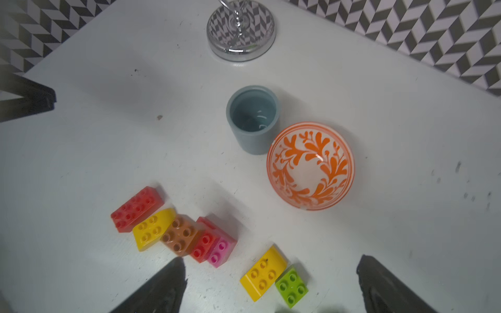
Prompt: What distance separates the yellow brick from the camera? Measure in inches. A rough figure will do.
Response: 9

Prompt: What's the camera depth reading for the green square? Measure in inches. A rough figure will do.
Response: 9

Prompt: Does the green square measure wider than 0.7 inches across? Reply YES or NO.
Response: YES.

